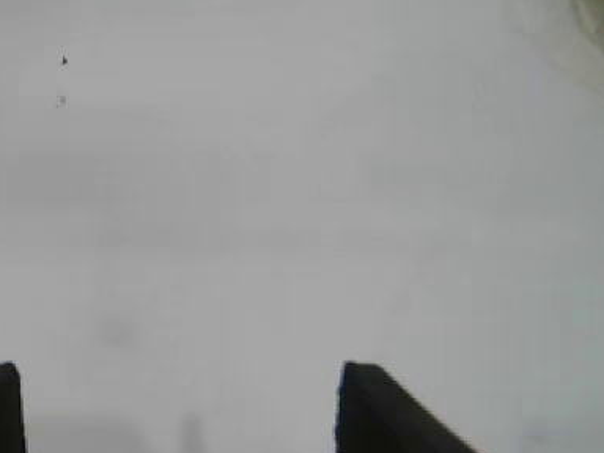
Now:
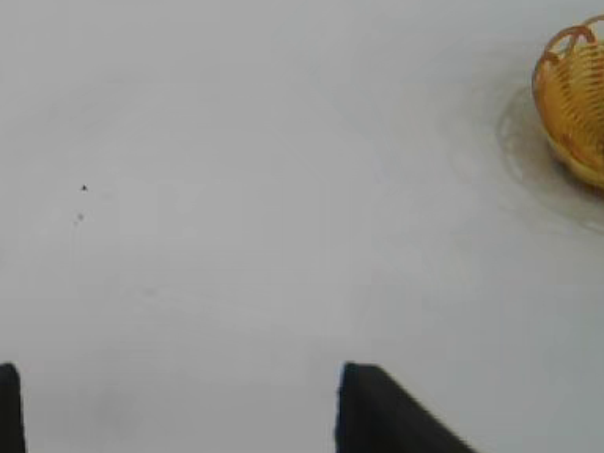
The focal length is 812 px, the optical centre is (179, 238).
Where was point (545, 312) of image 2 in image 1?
[598, 207]
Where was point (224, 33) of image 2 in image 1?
out of view
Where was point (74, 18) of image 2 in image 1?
out of view
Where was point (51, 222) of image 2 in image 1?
[31, 96]
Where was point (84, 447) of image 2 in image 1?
[79, 368]
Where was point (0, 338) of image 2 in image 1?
out of view
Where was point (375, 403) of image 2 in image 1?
on the gripper
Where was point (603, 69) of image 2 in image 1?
out of view
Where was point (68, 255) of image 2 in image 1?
[53, 139]
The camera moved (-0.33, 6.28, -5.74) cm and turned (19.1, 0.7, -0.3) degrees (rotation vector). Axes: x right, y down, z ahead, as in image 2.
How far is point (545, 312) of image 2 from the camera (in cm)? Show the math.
Match in image 1: (598, 207)
Lens distortion: small
With the camera's turn undone = (598, 207) rotated by (-19.1, -0.7, 0.3) degrees = (603, 487)
Parallax in y = 487 - 312 = 175 px
Pixels from centre = 487 - 238 = 249 px
Depth = (focal length * move down - pixels from centre * move ahead) / parallax = (812 * 6.28 - 249 * (-5.74)) / 175 = (5099.36 - (-1429.26)) / 175 = 6528.62 / 175 = 37.3 cm
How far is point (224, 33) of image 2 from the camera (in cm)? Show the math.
Match in image 1: out of view, so can't triangulate
Depth ≈ 47.9 cm
